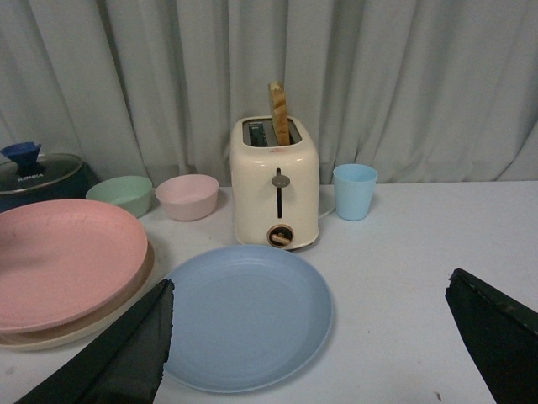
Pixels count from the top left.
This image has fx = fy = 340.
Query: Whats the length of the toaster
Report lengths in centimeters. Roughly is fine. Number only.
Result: 19
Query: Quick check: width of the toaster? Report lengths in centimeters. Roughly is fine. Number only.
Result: 12
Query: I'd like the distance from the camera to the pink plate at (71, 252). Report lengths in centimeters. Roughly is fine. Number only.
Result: 53
